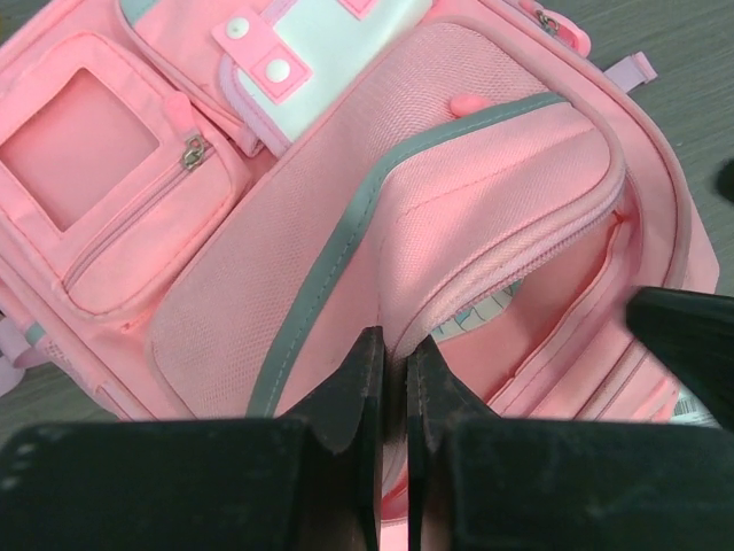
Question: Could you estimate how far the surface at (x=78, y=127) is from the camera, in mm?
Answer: 285

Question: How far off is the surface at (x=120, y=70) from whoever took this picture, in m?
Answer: 0.280

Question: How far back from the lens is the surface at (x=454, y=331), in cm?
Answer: 22.4

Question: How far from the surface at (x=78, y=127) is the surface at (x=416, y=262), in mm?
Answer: 240

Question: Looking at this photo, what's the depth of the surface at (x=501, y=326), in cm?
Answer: 22.2

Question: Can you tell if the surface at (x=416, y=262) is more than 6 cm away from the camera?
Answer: Yes

